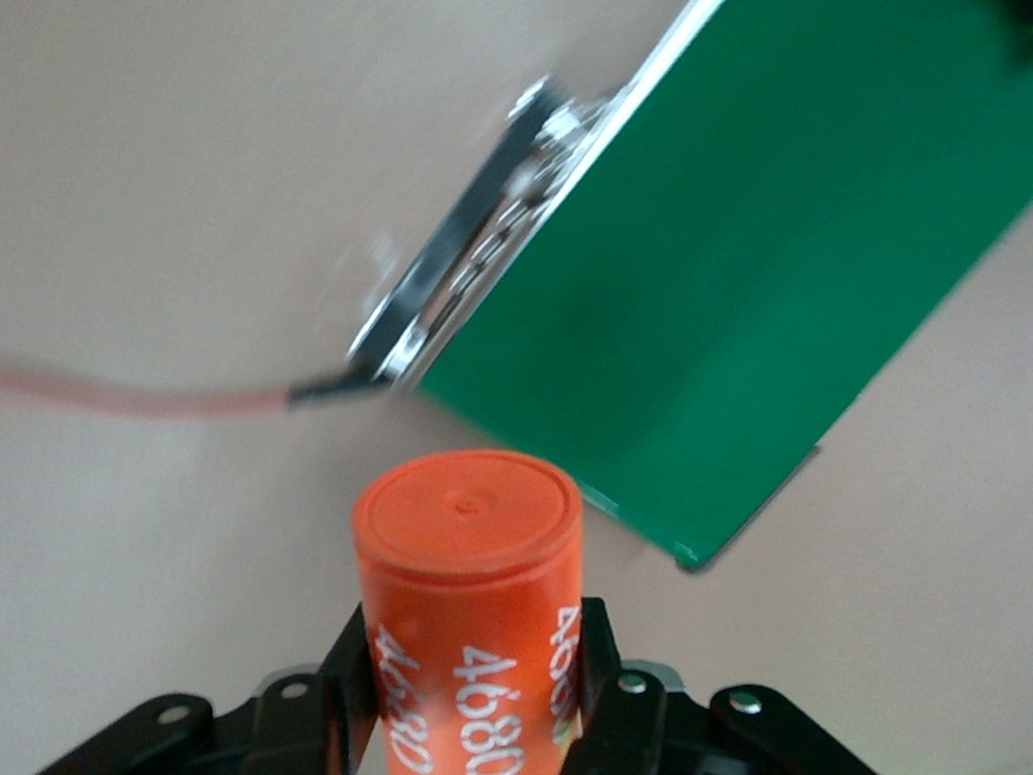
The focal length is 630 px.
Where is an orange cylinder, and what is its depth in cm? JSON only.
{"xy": [468, 536], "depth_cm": 11.6}
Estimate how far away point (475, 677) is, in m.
0.113
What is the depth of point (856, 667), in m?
0.406
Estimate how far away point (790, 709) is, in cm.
10.5
